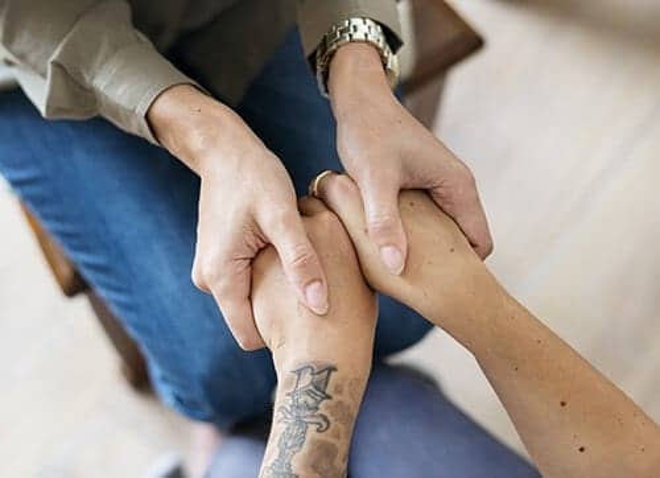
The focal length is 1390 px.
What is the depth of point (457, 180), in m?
1.14
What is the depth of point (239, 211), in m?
1.10
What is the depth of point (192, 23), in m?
1.31
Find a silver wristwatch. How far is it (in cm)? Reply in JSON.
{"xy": [354, 36], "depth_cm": 122.0}
